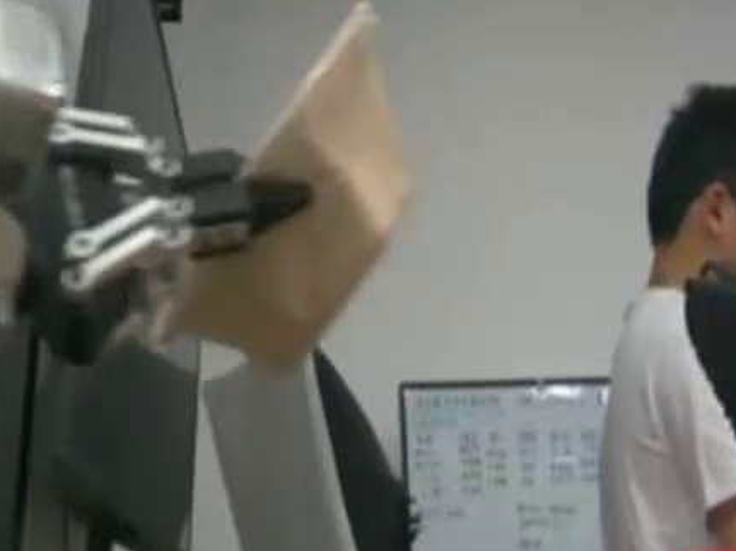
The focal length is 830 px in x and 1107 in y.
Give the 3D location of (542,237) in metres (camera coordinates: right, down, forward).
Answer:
(0.618, -0.102, 3.137)

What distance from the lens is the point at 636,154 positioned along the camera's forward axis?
3242 mm

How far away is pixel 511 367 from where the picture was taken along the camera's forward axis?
303.1 cm

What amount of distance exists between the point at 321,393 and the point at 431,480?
1175 millimetres

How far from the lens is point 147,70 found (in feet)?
3.724

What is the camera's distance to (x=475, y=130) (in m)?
3.209

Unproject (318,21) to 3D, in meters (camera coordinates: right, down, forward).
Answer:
(-0.205, -0.743, 3.254)

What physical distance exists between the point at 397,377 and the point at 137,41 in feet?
6.653

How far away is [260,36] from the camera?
3.218m

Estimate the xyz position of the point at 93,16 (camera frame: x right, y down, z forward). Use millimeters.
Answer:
(-315, -222, 921)

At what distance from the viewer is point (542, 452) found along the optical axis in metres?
2.888

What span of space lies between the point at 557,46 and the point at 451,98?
44.5 centimetres

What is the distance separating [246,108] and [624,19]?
1483 millimetres

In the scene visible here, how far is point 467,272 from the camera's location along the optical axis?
10.135 feet

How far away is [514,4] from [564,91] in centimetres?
32.5

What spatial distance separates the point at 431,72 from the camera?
3247 mm

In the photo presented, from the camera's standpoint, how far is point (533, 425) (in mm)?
2900
